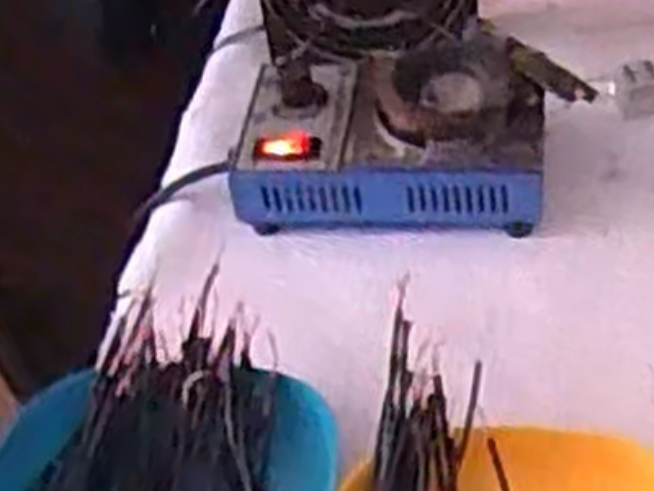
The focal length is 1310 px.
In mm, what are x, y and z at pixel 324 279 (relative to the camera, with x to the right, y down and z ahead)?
(-1, 15, 588)

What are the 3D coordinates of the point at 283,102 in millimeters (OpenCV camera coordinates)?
(-22, -73, 674)

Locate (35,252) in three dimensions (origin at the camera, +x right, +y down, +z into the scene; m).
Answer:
(-0.239, 0.006, 1.113)

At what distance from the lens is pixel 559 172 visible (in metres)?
0.660

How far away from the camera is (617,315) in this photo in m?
0.589

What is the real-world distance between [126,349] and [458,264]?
16.0 cm

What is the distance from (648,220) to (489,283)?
0.085m

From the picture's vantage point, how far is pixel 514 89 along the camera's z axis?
63.2 cm

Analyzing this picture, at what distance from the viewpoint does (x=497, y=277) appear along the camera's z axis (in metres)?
0.613

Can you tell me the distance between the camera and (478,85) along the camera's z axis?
0.631 metres

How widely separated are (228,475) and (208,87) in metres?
0.294

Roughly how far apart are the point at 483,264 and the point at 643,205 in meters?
0.087

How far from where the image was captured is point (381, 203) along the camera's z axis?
0.628 metres

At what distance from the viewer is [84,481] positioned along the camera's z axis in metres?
0.527

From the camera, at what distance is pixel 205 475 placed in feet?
1.719

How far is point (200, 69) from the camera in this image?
2.535 ft
